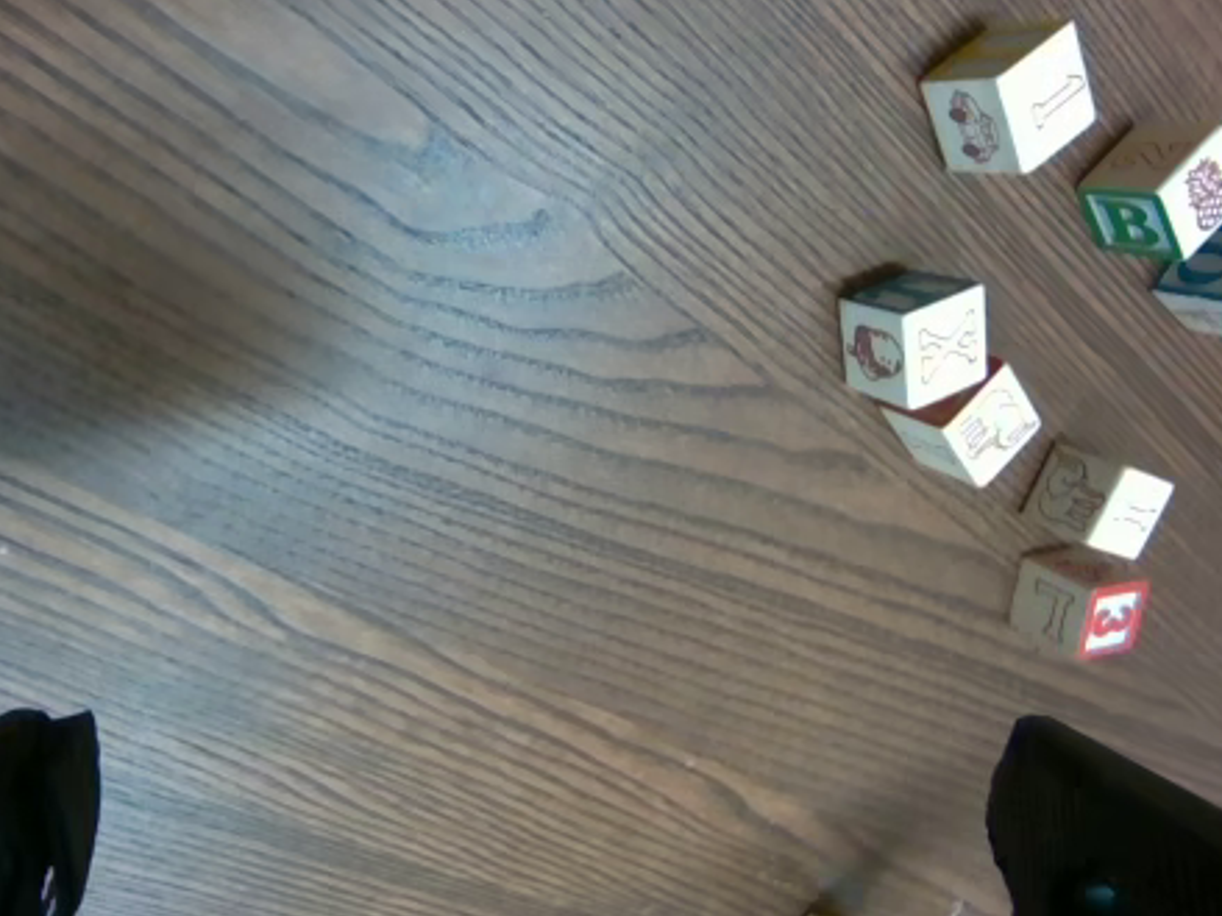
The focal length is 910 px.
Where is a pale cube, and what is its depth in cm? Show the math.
Location: (1164, 187)
Edges: (1119, 144), (1210, 234)
Apparent size = sqrt((1210 - 1119)^2 + (234 - 144)^2) = 128 px
True size ≈ 4.0 cm
Distance from the camera = focal length * true size / apparent size = 910 * 4.0 / 128 = 28.4 cm
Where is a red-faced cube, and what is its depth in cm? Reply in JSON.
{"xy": [1078, 594], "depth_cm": 32.9}
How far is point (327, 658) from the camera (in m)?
0.259
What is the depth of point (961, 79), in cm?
25.1
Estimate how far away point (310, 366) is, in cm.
23.1
